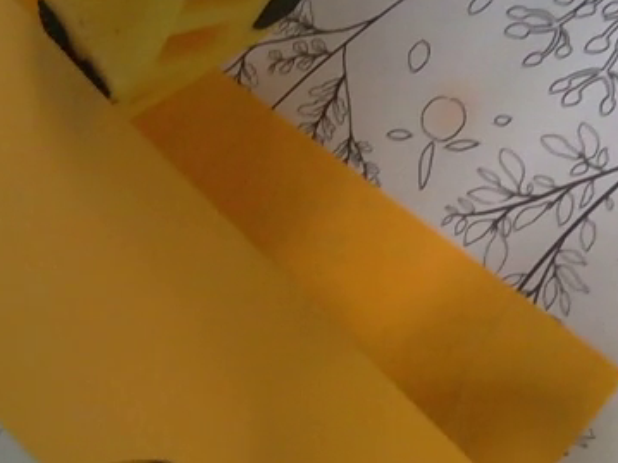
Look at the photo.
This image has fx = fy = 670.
Checking: how far is the surface at (407, 136) from my camera right now in meters? Answer in a sentence. -> I'd estimate 0.135 meters.
What is the distance between the surface at (407, 302) and the surface at (407, 136), measured point to point in meters? Tell me briefly. -> Straight line: 0.034 meters.
How far is the surface at (407, 302) from me, looking through this camera in meters? Tell me briefly. -> 0.134 meters or so.
What's the camera's distance to the surface at (183, 157) in meters? Tell me briefly. -> Looks like 0.152 meters.
Estimate depth: the surface at (176, 121). Answer in meters. Tell me briefly. -> About 0.153 meters.
What distance separates the surface at (346, 18) from the surface at (176, 121) in meters? Tell me briefly. -> About 0.044 meters.
From where this photo was taken, how far away is the surface at (111, 305) in meters? Tell me briefly. -> About 0.147 meters from the camera.
Along the viewing direction, how far away is the surface at (346, 18) in meters? Answer in a sentence. -> That's 0.141 meters.
